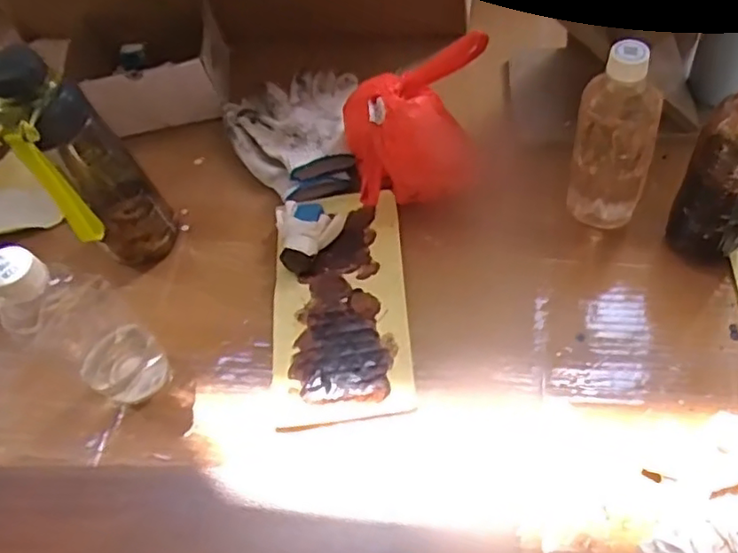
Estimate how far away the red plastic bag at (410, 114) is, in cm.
60.3
